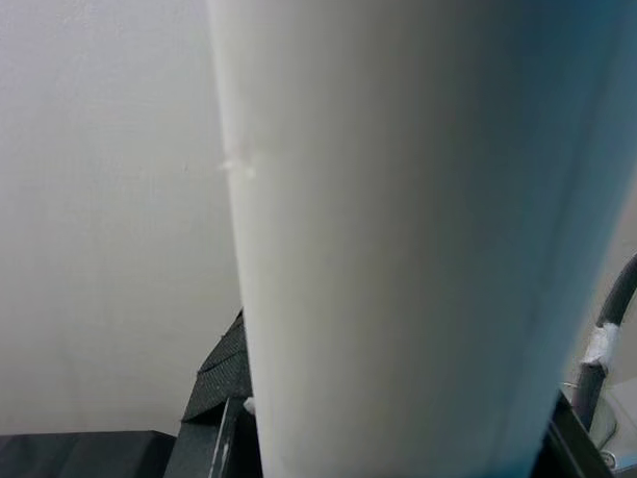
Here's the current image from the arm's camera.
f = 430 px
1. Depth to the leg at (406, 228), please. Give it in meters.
about 0.051 meters
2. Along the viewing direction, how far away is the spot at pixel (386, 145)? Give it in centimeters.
about 4.8 centimeters
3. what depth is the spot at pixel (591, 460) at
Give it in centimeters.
about 6.5 centimeters
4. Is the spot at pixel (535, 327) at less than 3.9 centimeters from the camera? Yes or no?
no
